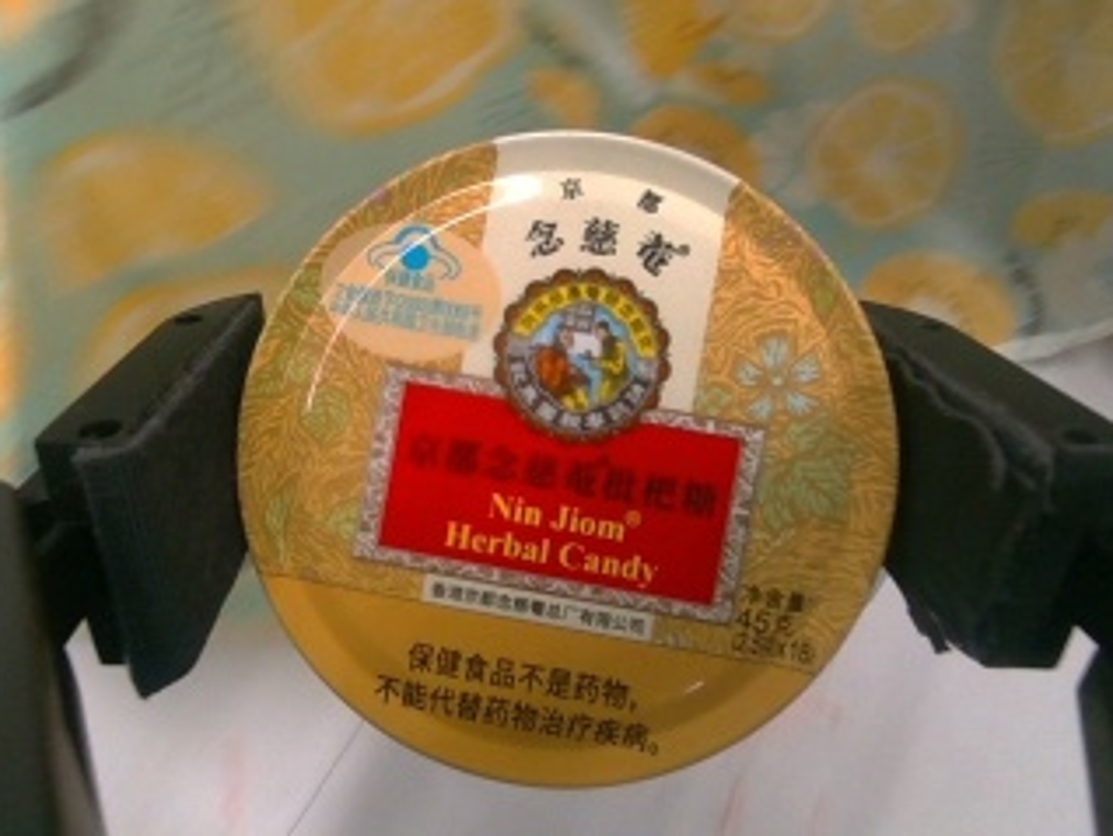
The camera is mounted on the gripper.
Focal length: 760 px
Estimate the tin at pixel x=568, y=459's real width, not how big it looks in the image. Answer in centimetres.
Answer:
around 6.3 cm
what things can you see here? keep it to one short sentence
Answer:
a round gold candy container, two black gripper jaws, a cloth or sheet with an orange-slice pattern, and a white surface.
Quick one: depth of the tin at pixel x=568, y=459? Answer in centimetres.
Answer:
around 7.2 cm
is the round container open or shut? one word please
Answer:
shut
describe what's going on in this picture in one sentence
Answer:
a black gripper is holding a round gold nin jiom herbal candy container between its jaws, with a fruit-patterned material and a white surface behind it.
